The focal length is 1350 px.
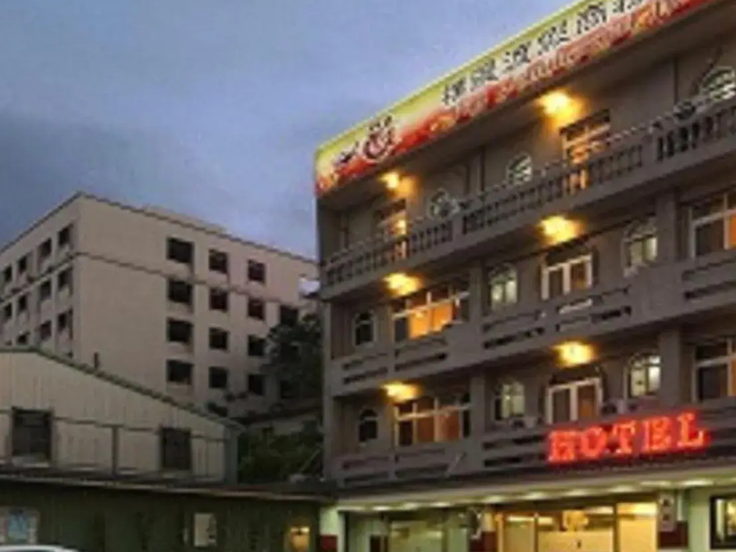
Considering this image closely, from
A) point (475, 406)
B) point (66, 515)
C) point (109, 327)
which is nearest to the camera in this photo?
point (66, 515)

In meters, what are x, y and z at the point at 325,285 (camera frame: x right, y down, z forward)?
(-1.26, 0.27, 39.46)

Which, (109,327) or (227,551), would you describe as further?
(109,327)

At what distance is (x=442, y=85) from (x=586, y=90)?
5052 mm

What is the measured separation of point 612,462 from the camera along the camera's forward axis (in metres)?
28.4

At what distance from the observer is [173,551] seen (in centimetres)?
3060

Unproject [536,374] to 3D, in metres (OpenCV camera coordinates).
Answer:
(4.07, 2.38, 33.25)

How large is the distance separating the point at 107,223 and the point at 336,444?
4161 centimetres

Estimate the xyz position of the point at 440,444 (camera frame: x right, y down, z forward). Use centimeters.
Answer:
(179, 421, 3426)

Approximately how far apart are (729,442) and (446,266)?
1084cm

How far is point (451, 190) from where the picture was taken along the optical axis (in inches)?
1440

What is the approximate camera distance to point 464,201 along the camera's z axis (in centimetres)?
3489

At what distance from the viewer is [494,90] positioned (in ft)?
111

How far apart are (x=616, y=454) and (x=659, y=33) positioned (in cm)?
890

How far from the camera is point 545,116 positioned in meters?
33.2

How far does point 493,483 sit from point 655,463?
5.12 meters

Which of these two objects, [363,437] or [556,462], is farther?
[363,437]

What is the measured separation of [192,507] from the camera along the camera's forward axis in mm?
31318

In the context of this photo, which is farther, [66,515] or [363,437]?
[363,437]

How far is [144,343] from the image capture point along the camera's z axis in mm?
78307

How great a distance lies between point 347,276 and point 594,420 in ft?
37.4

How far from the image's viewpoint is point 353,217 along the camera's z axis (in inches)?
1591

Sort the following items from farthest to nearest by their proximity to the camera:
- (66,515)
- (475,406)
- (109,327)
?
(109,327) → (475,406) → (66,515)
